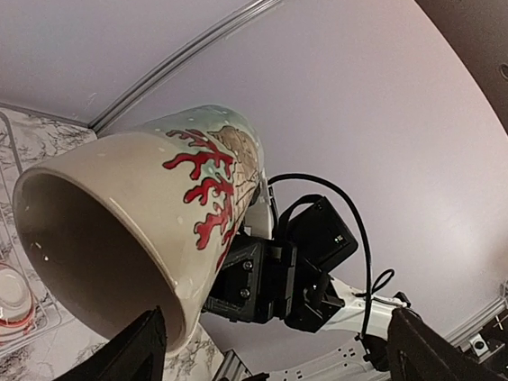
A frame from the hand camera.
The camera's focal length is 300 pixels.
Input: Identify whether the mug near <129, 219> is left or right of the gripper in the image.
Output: Left
